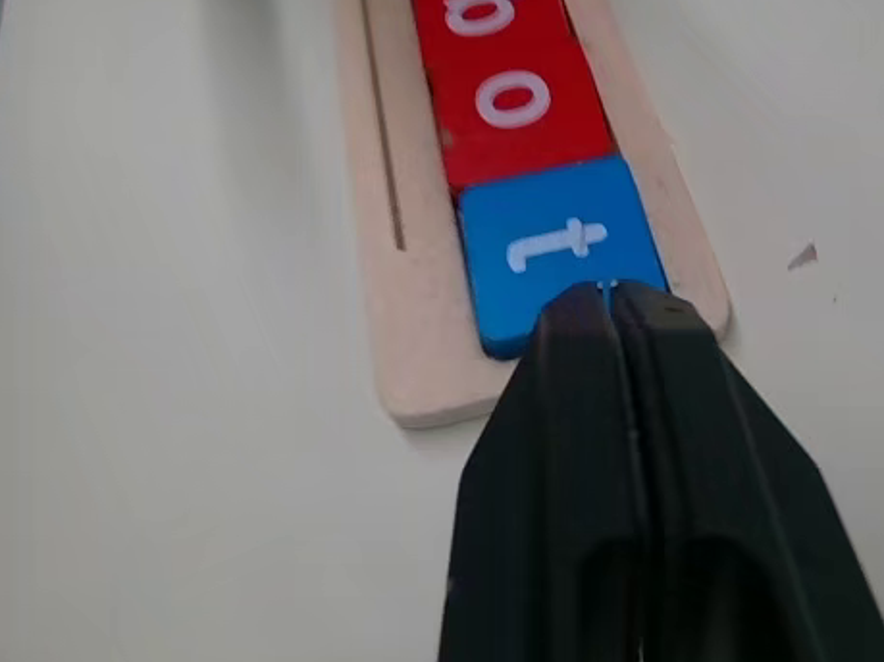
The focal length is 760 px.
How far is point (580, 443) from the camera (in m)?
0.07
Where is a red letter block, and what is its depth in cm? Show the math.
Pixel: (517, 112)
Opposite edges: (440, 130), (595, 92)
Size in the image = √((595 - 440)² + (130 - 92)²) = 160 px
True size ≈ 3.2 cm
Distance = focal length · true size / size in the image = 760 · 3.2 / 160 = 15.2 cm
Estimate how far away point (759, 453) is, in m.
0.07
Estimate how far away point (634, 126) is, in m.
0.16
